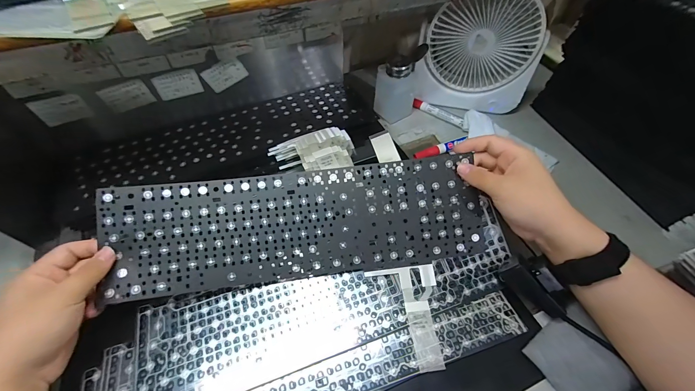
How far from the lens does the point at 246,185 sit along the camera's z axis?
1.151 feet

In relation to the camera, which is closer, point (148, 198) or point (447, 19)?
point (148, 198)

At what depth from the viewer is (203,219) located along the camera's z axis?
339mm

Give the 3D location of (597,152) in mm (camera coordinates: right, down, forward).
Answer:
(389, -67, 462)

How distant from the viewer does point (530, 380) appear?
29.6cm

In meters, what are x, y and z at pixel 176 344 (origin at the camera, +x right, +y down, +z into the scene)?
(-0.180, 0.157, 0.312)

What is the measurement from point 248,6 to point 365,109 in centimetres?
26.0

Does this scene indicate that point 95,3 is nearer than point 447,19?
Yes

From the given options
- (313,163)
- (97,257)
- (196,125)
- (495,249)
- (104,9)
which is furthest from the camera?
(196,125)

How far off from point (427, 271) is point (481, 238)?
0.252 feet

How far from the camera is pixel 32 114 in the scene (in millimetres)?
399

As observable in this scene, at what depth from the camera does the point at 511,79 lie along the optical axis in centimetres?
49.3

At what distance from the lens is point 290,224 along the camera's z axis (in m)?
0.349

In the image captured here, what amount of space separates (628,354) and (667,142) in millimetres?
259

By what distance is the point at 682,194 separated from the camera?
376mm

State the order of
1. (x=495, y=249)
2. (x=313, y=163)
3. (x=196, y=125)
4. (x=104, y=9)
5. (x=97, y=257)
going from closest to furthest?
(x=104, y=9), (x=97, y=257), (x=495, y=249), (x=313, y=163), (x=196, y=125)

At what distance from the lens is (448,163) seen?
0.359 metres

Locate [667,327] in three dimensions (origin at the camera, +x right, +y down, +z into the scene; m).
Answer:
(0.287, 0.118, 0.265)

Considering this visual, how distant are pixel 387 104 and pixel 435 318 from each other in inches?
13.68

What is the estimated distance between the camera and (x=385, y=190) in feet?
1.174

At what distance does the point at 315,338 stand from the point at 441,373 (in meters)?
0.132

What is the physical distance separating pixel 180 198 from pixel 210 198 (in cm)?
3.2
